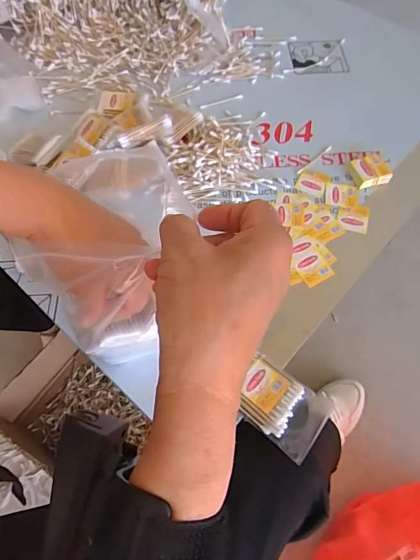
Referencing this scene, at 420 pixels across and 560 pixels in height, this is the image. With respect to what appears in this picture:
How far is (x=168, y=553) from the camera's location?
14.6 cm

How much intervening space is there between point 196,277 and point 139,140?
39.3 cm

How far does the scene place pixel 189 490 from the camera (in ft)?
0.51

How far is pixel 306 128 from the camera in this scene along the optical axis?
587 mm

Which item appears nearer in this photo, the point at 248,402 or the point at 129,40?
the point at 248,402

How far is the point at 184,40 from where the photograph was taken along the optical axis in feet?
2.11

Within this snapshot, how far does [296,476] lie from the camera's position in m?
0.37

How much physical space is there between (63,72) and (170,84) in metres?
0.18

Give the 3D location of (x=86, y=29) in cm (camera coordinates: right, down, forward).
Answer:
(-22.2, -45.1, 69.9)

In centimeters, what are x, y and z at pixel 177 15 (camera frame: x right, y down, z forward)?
(-5.3, -42.4, 62.2)

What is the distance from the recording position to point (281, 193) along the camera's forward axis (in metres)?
0.53

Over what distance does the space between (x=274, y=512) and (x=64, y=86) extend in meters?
0.66

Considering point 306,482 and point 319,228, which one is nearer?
point 306,482

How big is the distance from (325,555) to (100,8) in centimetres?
104.8

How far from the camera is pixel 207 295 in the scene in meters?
0.17

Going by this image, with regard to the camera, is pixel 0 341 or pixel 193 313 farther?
pixel 0 341

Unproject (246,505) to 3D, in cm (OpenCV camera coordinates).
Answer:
(3.2, 20.2, 34.8)

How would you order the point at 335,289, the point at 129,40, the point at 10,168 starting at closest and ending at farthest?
the point at 10,168
the point at 335,289
the point at 129,40

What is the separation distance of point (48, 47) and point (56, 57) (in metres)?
0.03

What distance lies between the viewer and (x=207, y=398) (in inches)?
6.55

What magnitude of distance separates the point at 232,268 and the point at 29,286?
36.6 cm

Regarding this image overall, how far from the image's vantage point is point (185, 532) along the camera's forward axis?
0.15 meters

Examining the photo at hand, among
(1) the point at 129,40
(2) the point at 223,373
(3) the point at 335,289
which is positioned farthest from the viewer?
(1) the point at 129,40
